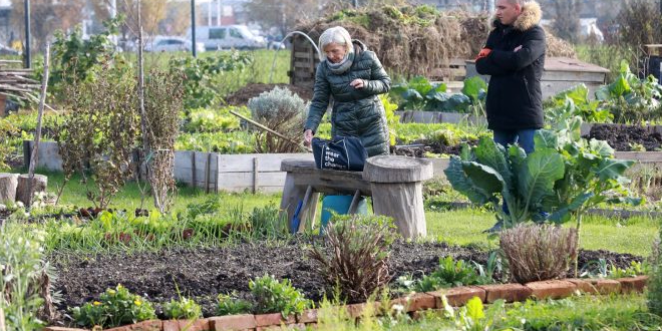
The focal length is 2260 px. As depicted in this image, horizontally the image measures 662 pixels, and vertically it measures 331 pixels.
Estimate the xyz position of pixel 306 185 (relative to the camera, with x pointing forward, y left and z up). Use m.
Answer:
(15.99, 0.17, -0.14)

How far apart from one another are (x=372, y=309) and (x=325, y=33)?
22.4 feet

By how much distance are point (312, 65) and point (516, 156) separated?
2802 centimetres

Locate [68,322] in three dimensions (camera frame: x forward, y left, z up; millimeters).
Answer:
(10254, 1191, -713)

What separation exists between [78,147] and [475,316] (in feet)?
28.9

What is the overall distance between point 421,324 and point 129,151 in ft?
25.4

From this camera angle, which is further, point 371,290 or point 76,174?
point 76,174

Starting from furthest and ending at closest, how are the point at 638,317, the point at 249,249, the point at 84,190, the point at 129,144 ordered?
the point at 84,190 → the point at 129,144 → the point at 249,249 → the point at 638,317

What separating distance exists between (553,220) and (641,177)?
22.8 ft

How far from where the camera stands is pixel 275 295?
1040 centimetres

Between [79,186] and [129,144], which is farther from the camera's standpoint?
[79,186]

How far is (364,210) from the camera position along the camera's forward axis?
619 inches

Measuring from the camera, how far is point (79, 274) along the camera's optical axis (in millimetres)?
12316

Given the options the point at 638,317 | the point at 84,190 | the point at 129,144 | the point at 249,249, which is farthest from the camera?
the point at 84,190

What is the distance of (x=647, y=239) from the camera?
1585cm

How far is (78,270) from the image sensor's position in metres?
12.6

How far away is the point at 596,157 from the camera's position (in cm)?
1394

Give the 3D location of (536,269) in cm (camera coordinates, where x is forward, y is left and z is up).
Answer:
(1176, -107, -54)

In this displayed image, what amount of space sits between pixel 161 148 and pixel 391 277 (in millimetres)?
5622

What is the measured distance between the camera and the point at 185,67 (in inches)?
1326

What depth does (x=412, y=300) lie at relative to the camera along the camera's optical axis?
1081 cm

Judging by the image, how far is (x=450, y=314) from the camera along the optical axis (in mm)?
9603

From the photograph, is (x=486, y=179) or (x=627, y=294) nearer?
(x=627, y=294)
